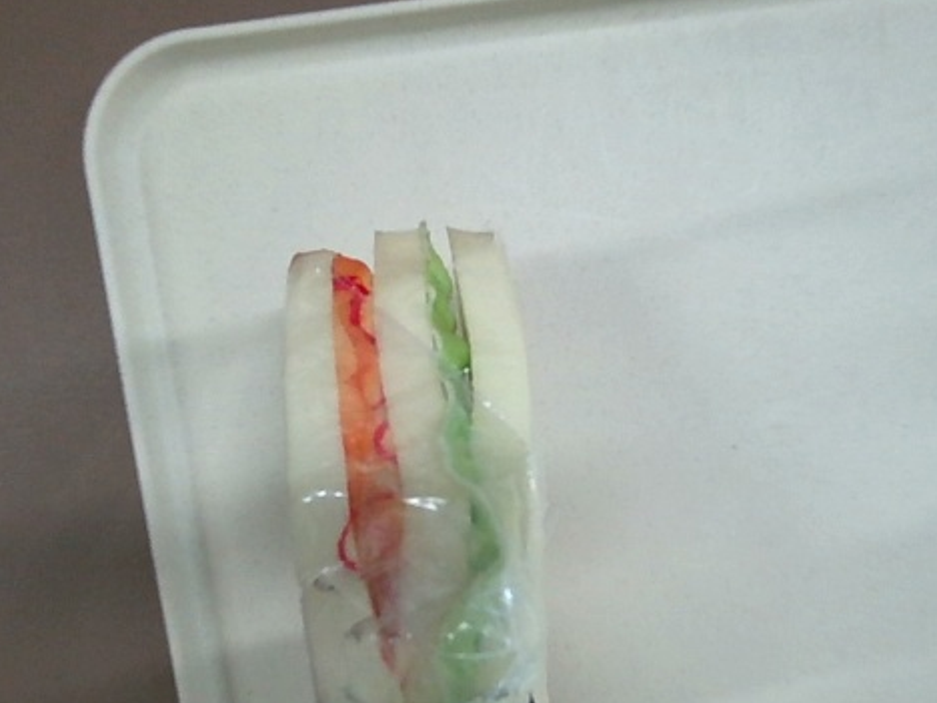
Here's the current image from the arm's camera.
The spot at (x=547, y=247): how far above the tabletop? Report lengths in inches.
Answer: approximately 0 inches
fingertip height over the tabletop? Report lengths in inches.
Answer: approximately 3 inches
